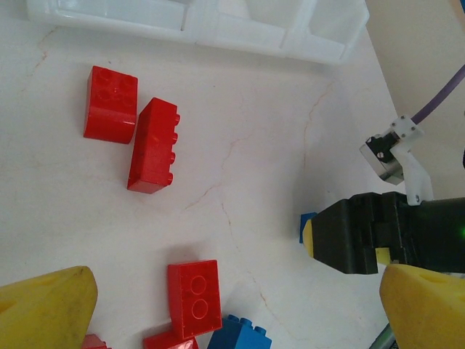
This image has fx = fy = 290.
If the red lego located at (112, 90) drifted to the left in the image, would it gain clearance from the blue brick located at (237, 334)?
Yes
If a laser pointer held at the red lego located at (112, 90) put its dot on the blue brick located at (237, 334), in which direction across the image was it shining, left or right?
Right
Which of the red lego located at (112, 90) or the blue brick located at (237, 334) would a wiper moving upward from the image's bottom border reach sooner?
The blue brick
